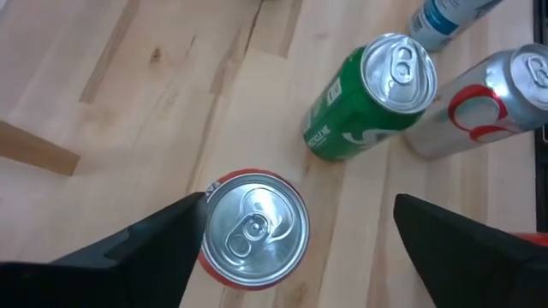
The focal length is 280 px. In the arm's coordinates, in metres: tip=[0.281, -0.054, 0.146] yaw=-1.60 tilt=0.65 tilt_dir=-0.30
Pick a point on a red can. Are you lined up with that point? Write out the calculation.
Red can: at (253, 228)
Spot straight below the gripper: (283, 211)
Gap right in the image ≈ -0.015 m
Gap up in the image ≈ -0.008 m
Image right, in the arm's axes = (cos(yaw), sin(yaw)) = (cos(-1.60), sin(-1.60)) = (-0.029, -1.000)
Image up, in the arm's axes = (-sin(yaw), cos(yaw)) = (1.000, -0.029)
Move = gap right × image right + gap up × image up = -0.015 × (-0.029, -1.000) + (-0.008) × (1.000, -0.029) = (-0.008, 0.015) m
Target = tip + move = (0.281, -0.054) + (-0.008, 0.015) = (0.273, -0.039) m
Distance to move = √((-0.008)² + 0.015²) = 0.017 m
Lined up (within 0.02 m)? 0.017 < 0.02, so yes
